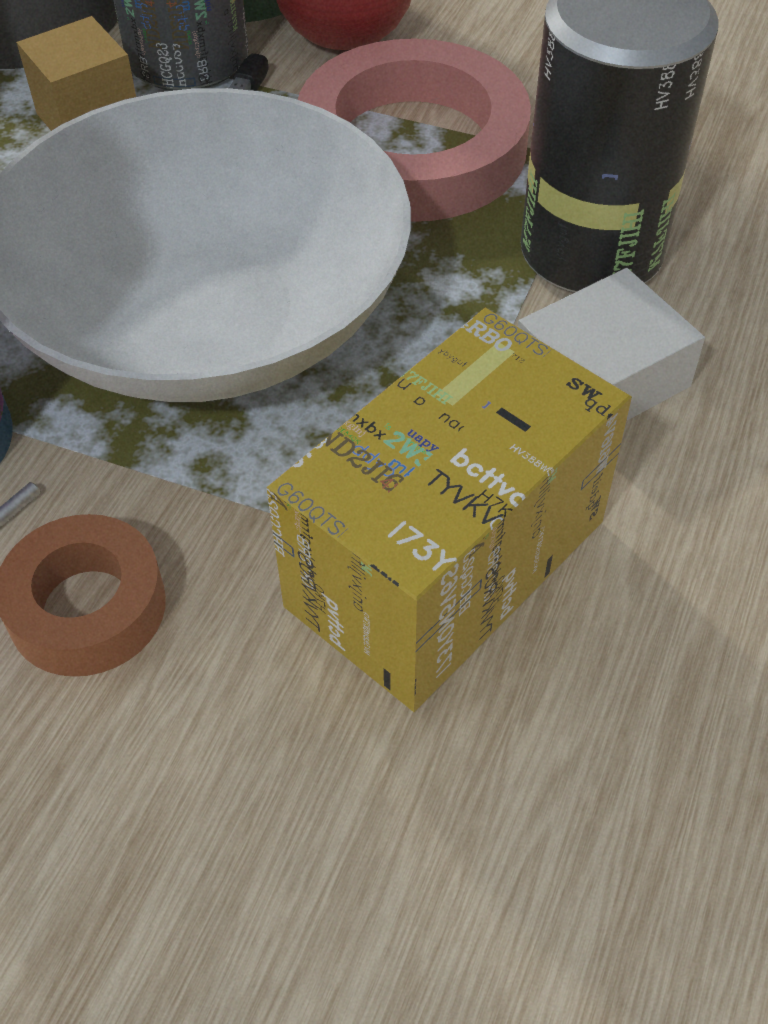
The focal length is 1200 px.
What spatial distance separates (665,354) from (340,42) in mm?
276

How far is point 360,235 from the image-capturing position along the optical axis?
20.81 inches

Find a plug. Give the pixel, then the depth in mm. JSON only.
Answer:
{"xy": [250, 73], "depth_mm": 623}

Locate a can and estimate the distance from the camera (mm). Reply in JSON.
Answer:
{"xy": [612, 134], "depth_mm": 467}

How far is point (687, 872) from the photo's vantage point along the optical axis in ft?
1.259

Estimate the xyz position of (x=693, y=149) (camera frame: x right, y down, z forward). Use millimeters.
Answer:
(155, -182, 602)

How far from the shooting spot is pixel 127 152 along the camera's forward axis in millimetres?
549

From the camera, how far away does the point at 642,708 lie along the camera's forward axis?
0.418 metres

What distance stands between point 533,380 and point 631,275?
4.77 inches

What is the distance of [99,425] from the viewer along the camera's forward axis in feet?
1.630

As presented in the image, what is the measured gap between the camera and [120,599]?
0.424 metres

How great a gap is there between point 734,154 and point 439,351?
10.55 inches

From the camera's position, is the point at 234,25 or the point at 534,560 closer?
the point at 534,560

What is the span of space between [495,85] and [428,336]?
6.10 inches

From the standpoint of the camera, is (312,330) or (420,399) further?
(312,330)

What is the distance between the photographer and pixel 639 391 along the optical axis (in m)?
0.485

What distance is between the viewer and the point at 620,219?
1.640 feet

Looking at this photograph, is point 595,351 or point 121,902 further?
point 595,351

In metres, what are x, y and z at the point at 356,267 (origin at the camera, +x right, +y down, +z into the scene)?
(-0.012, -0.107, 0.524)
